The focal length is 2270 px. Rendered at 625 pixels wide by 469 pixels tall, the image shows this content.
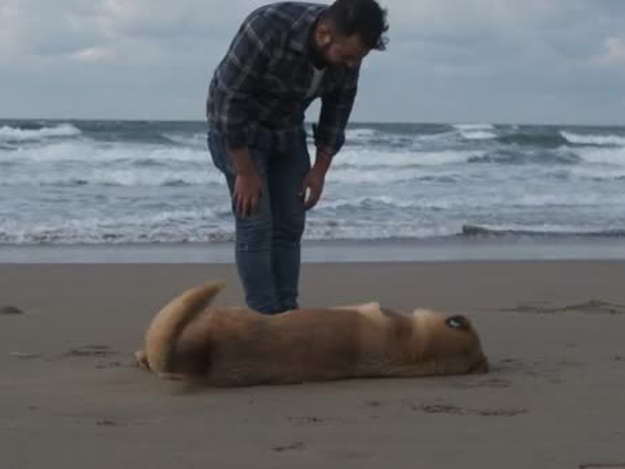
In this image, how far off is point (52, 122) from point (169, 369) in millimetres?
70052

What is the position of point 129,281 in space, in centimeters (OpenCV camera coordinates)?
(-127, 33, 1574)

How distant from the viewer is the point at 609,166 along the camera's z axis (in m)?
51.7

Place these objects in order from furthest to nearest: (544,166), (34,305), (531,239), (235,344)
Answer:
(544,166) > (531,239) > (34,305) > (235,344)

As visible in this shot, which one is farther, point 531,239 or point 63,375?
point 531,239

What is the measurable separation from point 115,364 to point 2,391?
3.97 feet

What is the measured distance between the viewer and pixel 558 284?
52.5ft

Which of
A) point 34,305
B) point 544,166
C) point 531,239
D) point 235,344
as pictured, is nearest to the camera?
point 235,344

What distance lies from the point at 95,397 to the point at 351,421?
1.14 metres

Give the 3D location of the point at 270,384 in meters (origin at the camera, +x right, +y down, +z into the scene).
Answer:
(-0.15, 0.53, 7.98)

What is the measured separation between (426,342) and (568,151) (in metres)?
50.7

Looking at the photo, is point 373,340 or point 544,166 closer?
point 373,340

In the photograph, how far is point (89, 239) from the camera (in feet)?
74.2

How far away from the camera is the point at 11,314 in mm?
12150

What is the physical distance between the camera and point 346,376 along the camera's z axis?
324 inches

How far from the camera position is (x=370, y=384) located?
8.08 metres

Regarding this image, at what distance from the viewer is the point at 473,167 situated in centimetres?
4769

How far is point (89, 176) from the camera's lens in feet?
132

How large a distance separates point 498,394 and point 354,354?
63cm

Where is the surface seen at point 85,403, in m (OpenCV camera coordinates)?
(-0.74, 0.55, 7.43)

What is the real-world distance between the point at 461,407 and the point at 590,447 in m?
1.13

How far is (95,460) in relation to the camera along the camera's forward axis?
19.4 ft
